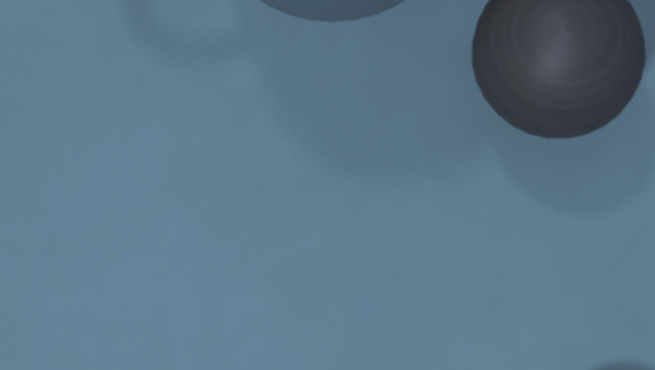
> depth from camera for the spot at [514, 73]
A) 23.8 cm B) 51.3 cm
B)
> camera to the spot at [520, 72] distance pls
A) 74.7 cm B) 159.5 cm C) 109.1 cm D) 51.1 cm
D)
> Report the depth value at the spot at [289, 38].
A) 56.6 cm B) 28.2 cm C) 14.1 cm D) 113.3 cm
A)
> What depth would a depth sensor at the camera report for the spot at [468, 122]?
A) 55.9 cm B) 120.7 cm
A)
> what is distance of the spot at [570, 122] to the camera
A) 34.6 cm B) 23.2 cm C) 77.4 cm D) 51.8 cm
D)
